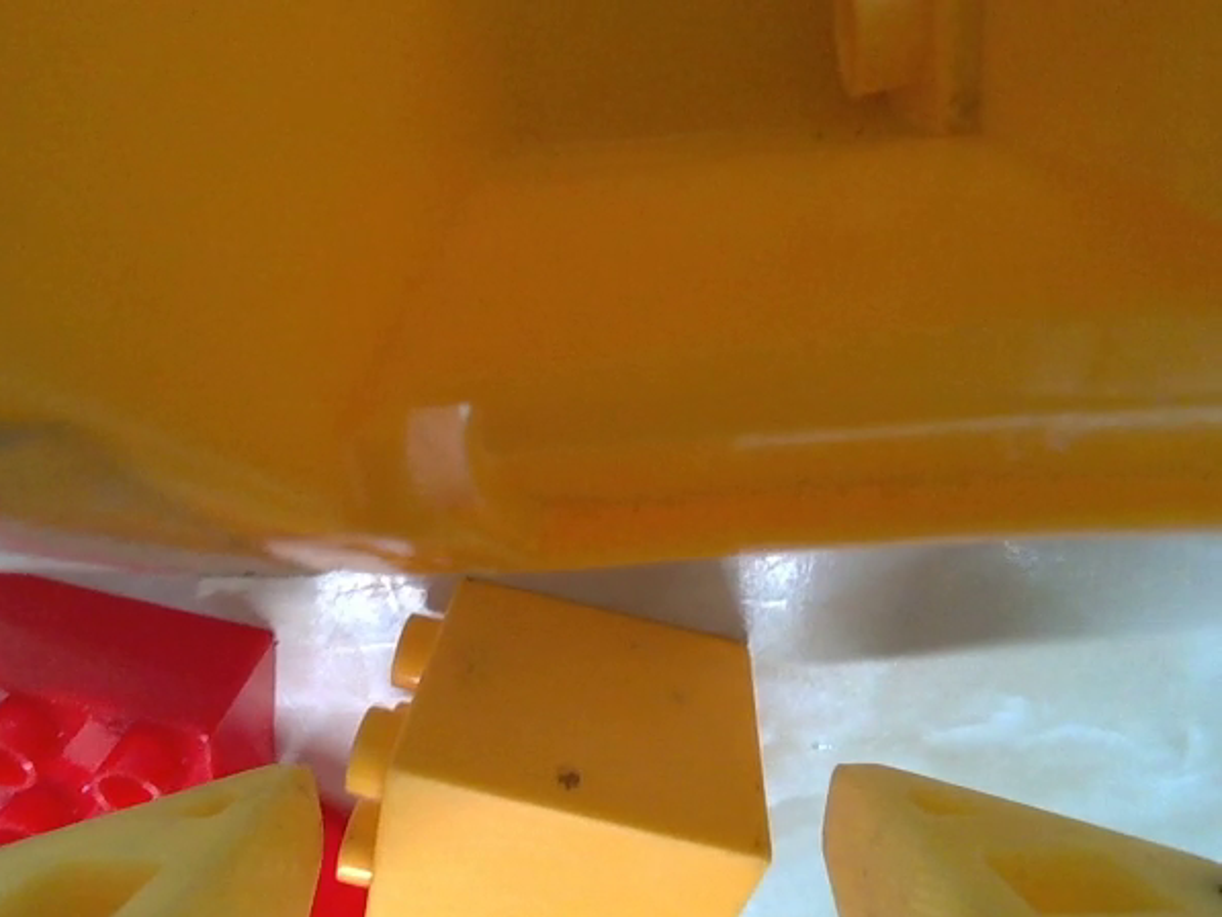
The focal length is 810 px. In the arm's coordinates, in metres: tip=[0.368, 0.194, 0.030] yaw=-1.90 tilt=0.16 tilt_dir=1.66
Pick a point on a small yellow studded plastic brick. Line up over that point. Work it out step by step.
Small yellow studded plastic brick: pixel (568, 789)
Going straight down, the gripper lands at: (572, 804)
Offset right in the image ≈ 0.001 m
Offset up in the image ≈ 0.013 m
Image right, in the arm's axes = (cos(yaw), sin(yaw)) = (cos(-1.90), sin(-1.90)) = (-0.323, -0.946)
Image up, in the arm's axes = (-sin(yaw), cos(yaw)) = (0.946, -0.323)
Move = offset right × image right + offset up × image up = 0.001 × (-0.323, -0.946) + 0.013 × (0.946, -0.323) = (0.012, -0.005) m
Target = tip + move = (0.368, 0.194) + (0.012, -0.005) = (0.380, 0.189) m
Length of the move = √(0.012² + (-0.005)²) = 0.013 m
Lined up before moving (within 0.02 m)? 0.013 < 0.02, so yes
